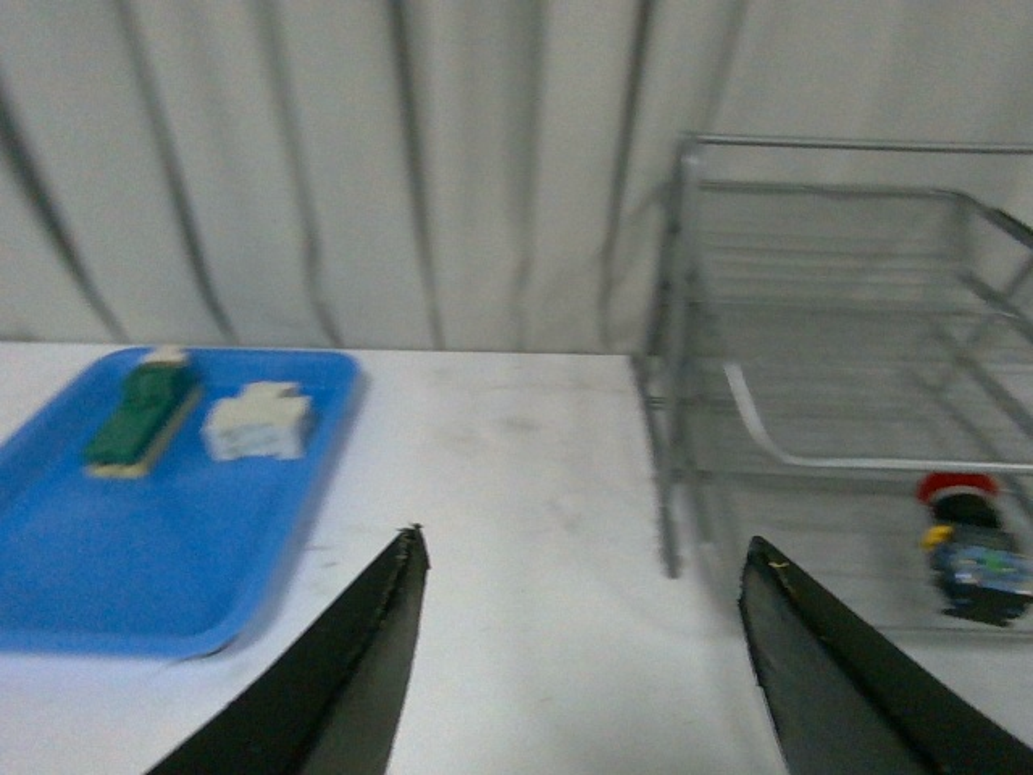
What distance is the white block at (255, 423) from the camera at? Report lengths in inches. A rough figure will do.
21 inches
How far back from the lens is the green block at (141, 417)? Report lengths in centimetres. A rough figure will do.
56 centimetres
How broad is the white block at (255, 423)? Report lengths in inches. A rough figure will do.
3 inches
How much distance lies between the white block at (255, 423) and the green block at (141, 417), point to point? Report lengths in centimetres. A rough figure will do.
11 centimetres
